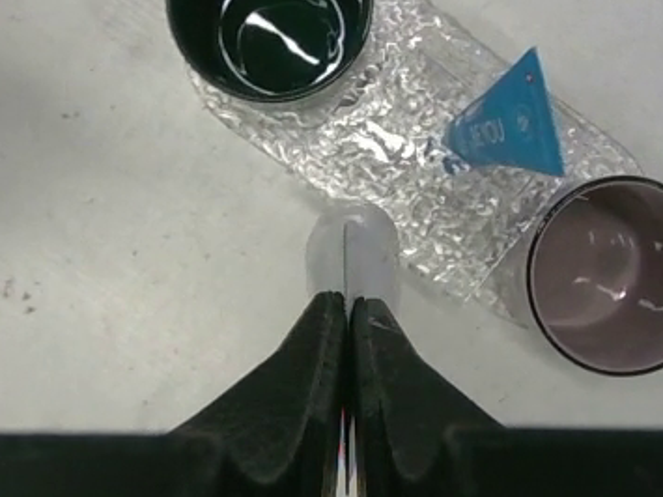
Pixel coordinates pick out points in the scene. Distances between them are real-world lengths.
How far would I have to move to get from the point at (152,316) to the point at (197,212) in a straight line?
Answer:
0.063 meters
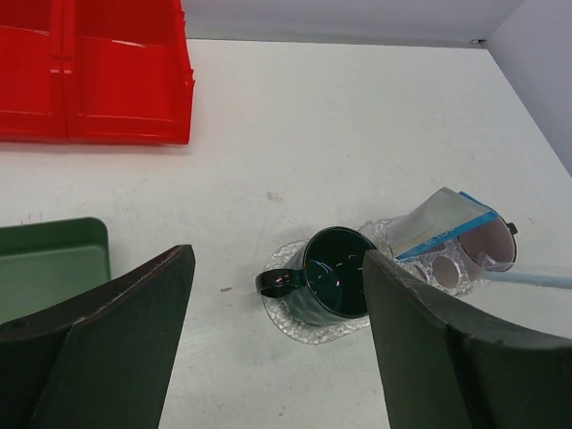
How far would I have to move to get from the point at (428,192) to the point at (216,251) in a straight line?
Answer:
0.334 meters
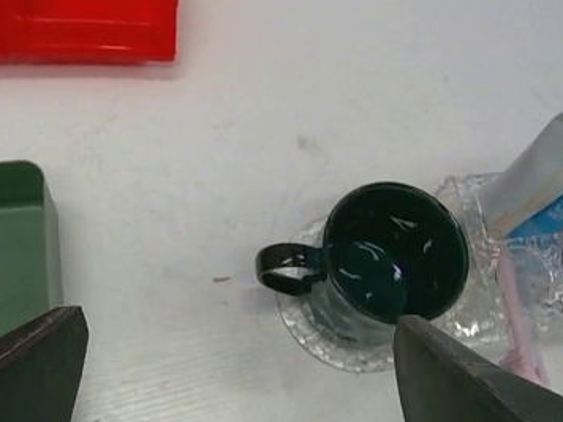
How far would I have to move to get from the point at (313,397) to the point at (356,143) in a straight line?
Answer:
0.200 meters
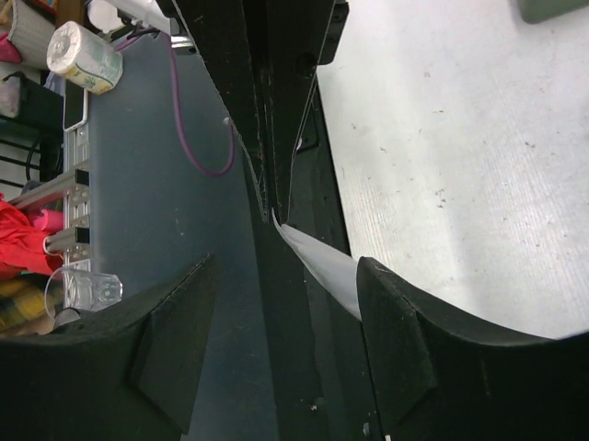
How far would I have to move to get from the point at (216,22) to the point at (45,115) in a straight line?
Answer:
2.278 meters
